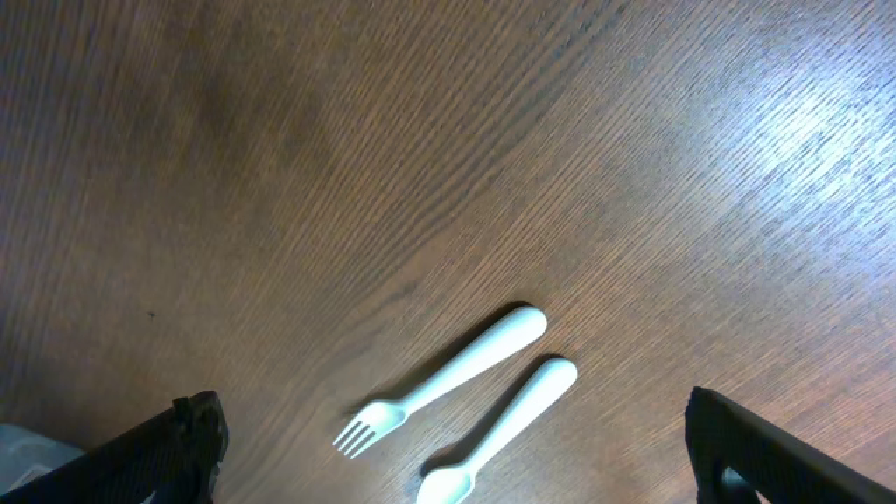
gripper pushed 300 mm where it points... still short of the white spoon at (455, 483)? no
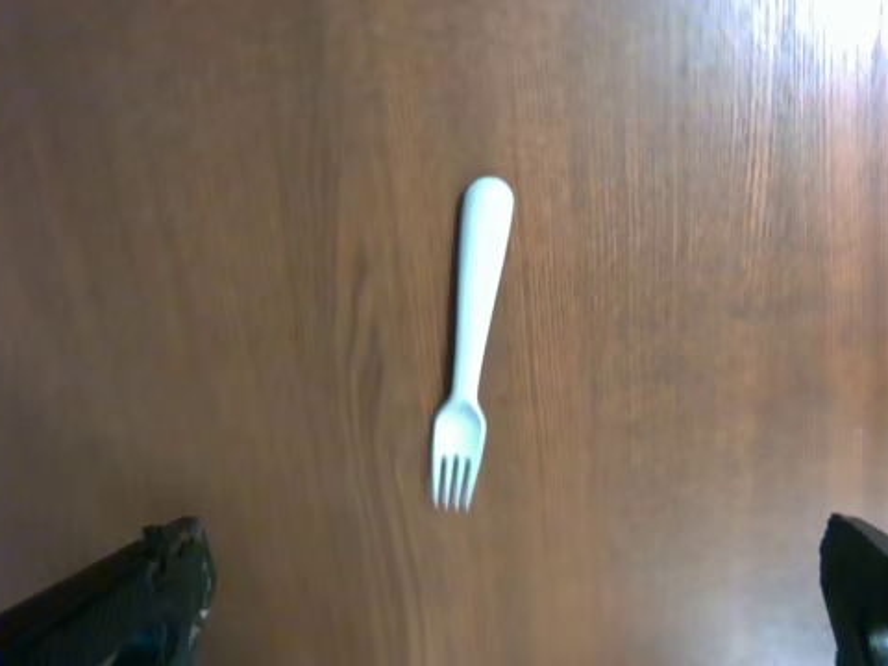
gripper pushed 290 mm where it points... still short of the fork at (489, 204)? no
